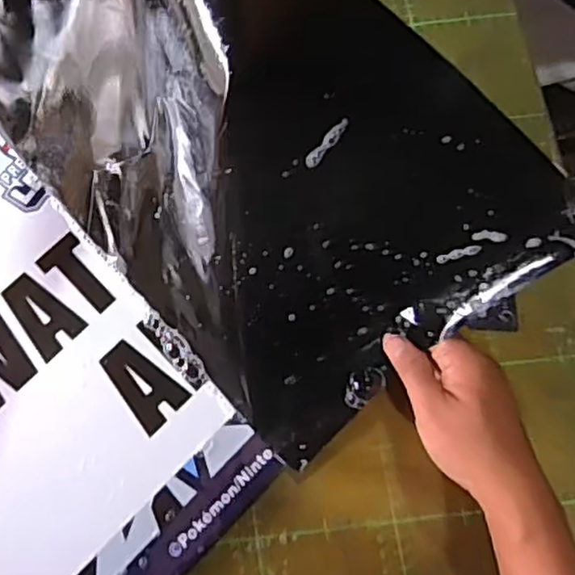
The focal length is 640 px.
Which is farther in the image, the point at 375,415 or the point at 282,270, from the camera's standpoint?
the point at 375,415

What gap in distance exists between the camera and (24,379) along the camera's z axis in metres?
0.48

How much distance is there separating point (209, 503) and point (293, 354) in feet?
0.41

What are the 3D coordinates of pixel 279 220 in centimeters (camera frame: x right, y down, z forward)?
(-0.9, -4.7, 42.8)

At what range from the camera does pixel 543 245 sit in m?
0.42

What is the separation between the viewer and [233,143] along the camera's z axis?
406mm

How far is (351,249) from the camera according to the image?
17.48 inches

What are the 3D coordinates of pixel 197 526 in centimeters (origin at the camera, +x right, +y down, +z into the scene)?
(-7.0, 16.9, 48.3)

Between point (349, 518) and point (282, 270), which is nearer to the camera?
point (282, 270)

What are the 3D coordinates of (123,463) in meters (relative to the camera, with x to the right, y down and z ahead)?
(-0.126, 0.129, 0.483)

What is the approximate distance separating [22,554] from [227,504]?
6.02 inches

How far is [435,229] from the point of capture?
43.7 centimetres

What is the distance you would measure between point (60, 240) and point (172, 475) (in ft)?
0.67

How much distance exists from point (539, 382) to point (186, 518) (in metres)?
0.29

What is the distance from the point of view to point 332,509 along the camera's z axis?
0.51m

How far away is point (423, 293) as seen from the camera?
45.7cm

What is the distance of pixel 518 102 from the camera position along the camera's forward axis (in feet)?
1.96

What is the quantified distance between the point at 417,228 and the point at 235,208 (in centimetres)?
11.9

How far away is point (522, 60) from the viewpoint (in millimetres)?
598

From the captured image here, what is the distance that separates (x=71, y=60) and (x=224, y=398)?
0.28 metres
